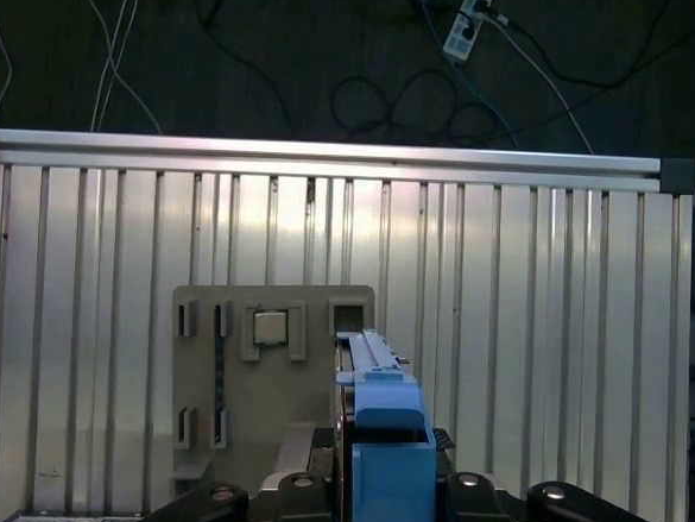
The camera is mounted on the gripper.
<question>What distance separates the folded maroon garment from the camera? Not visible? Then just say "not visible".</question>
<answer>not visible</answer>
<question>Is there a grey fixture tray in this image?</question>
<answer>Yes.</answer>
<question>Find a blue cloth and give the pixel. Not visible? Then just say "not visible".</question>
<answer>not visible</answer>
